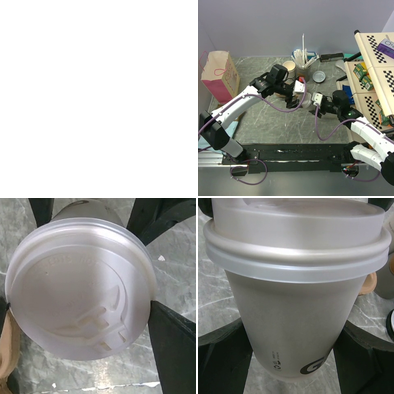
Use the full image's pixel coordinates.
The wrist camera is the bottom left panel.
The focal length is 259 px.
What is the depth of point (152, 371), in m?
0.358
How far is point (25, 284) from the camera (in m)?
0.142
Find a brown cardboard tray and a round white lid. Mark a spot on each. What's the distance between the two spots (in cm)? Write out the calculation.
Brown cardboard tray: pixel (1, 366), depth ≈ 33.2 cm
Round white lid: pixel (81, 290), depth ≈ 14.1 cm
Gap in the image plane ≈ 15.3 cm
Depth gap = 33.2 - 14.1 = 19.1 cm
Distance = √(gap in the image plane² + depth gap²) = √(15.3² + 19.1²) = 24.5 cm
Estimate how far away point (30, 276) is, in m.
0.139
